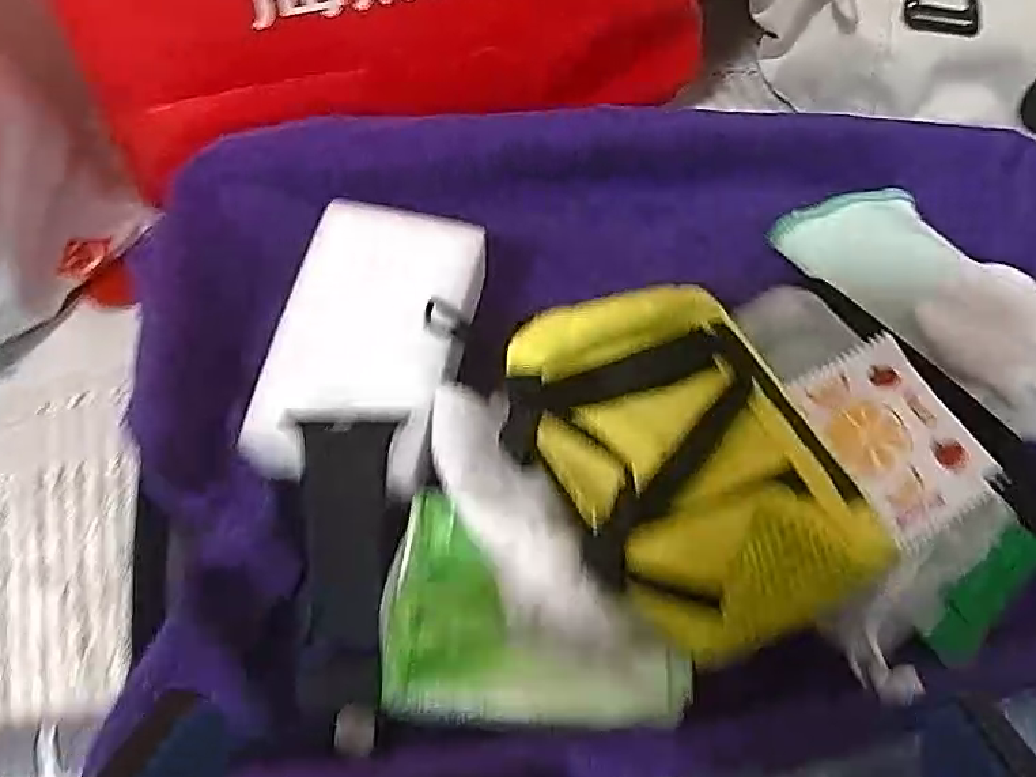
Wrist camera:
**Question:** Work out how long the yellow black-strapped pouch at pixel (706, 494) is. (in inches) Round it.
**Answer:** 4

**Question:** The yellow black-strapped pouch at pixel (706, 494) from the purple towel at pixel (600, 200), distance in inches? Round it.
**Answer:** 5

**Question:** Estimate how far from the lens the yellow black-strapped pouch at pixel (706, 494) is. (in inches) Round it.
**Answer:** 8

